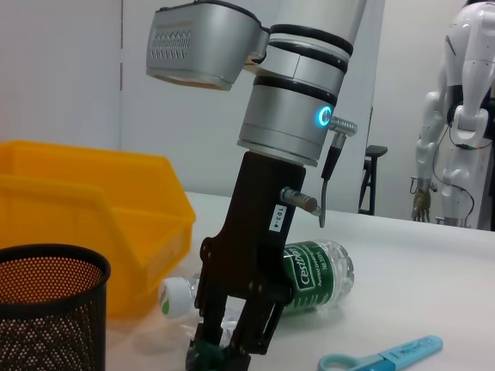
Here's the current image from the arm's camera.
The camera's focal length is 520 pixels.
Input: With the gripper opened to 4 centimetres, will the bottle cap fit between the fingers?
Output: yes
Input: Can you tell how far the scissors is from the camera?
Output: It's 38.8 centimetres away.
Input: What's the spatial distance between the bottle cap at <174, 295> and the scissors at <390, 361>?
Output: That's roughly 16.7 centimetres.
